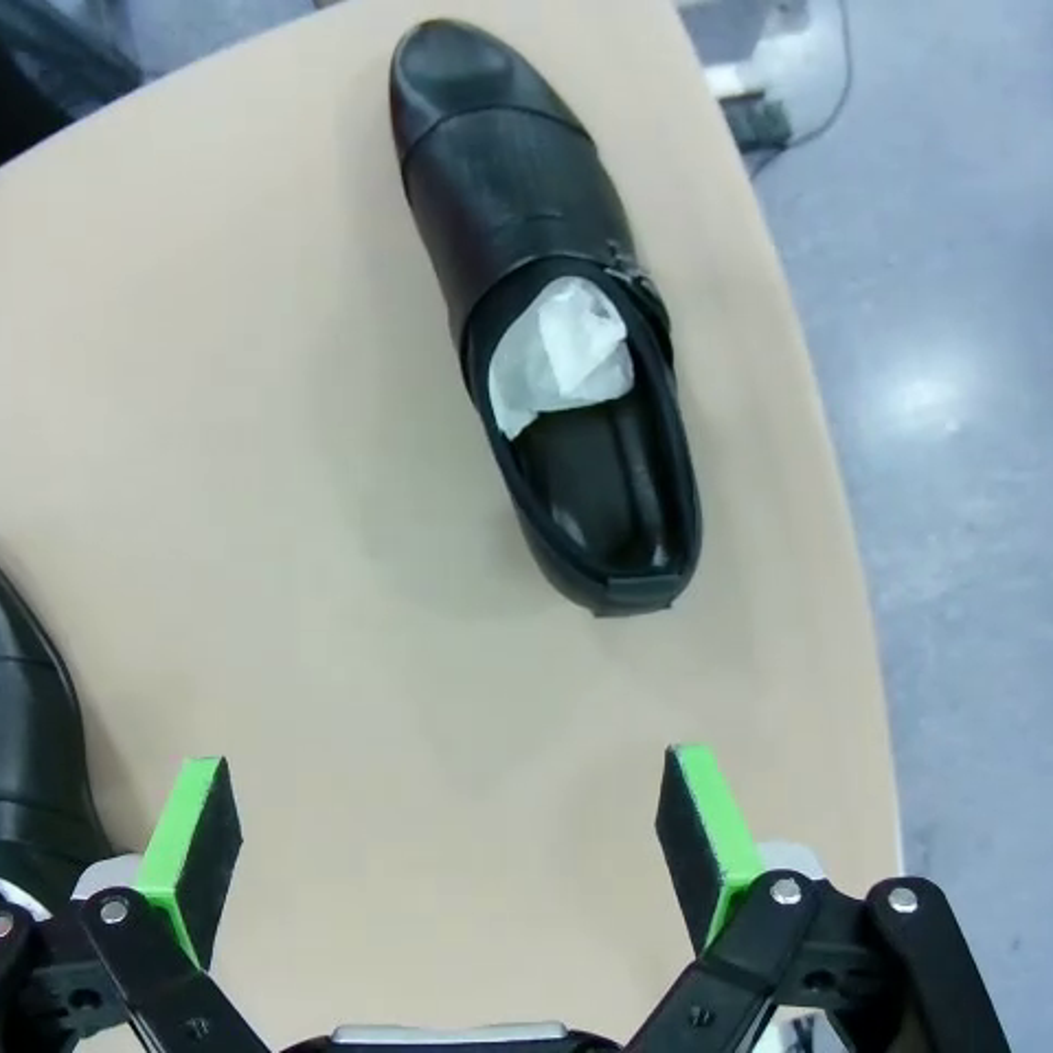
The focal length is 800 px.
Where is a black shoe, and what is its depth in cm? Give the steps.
Position in the image: (512, 196)
Opposite edges: (458, 342), (650, 282)
Size in pixels = sqrt((650 - 458)**2 + (342 - 282)**2) = 201 px
Actual size ~ 7.2 cm
Distance from the camera = focal length * actual size / size in pixels = 800 * 7.2 / 201 = 28.7 cm
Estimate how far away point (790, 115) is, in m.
1.096
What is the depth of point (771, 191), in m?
1.115
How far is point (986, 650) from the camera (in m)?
1.124
